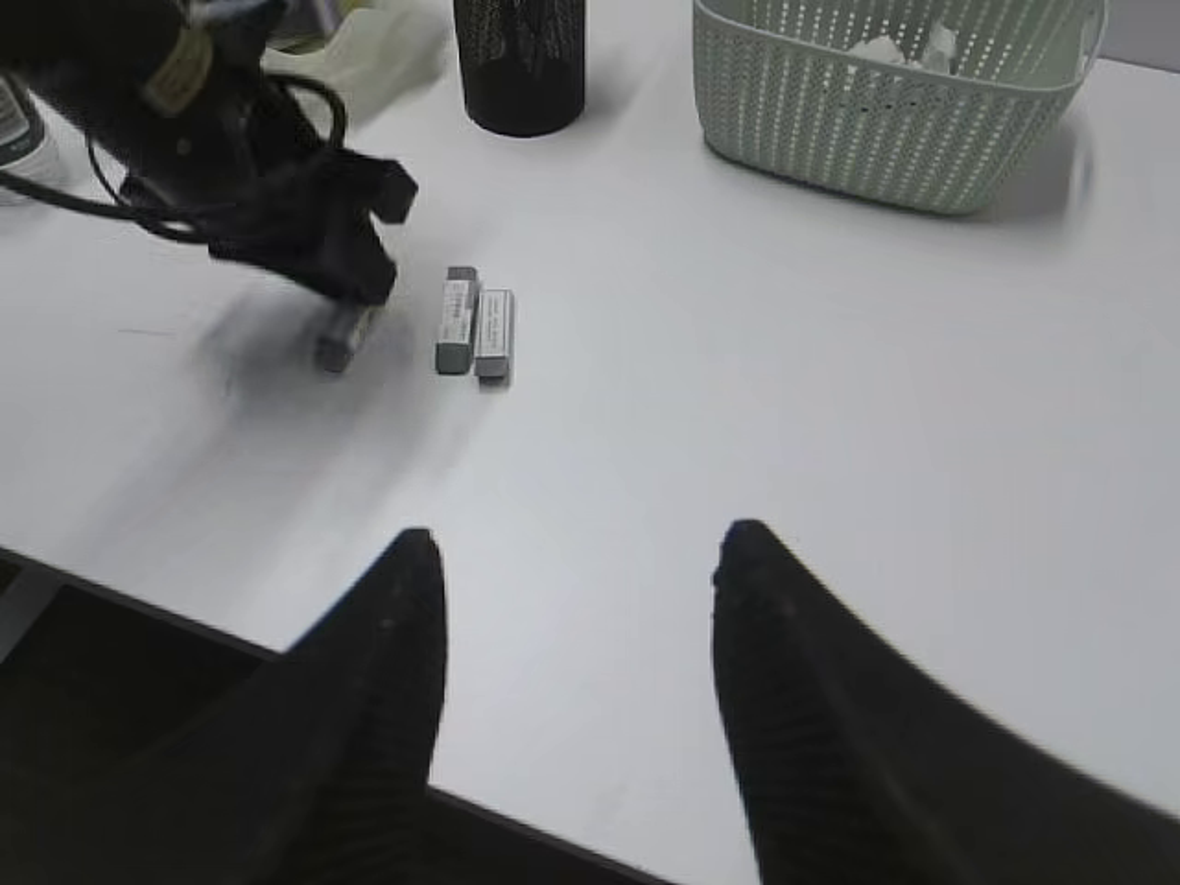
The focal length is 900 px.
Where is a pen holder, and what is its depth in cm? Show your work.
Position in the image: (522, 47)
Endpoints: (461, 68), (583, 68)
Size in pixels = 583 - 461 = 122 px
True size ≈ 7.1 cm
Distance = focal length · true size / size in pixels = 900 · 7.1 / 122 = 52.4 cm
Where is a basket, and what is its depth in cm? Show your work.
Position in the image: (808, 111)
Endpoints: (697, 106), (1064, 106)
Size in pixels = 1064 - 697 = 367 px
True size ≈ 18.4 cm
Distance = focal length · true size / size in pixels = 900 · 18.4 / 367 = 45.1 cm
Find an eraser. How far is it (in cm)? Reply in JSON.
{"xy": [461, 294], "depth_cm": 45.4}
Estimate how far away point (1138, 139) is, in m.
0.549
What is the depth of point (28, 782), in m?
0.993
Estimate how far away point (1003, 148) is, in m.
0.459
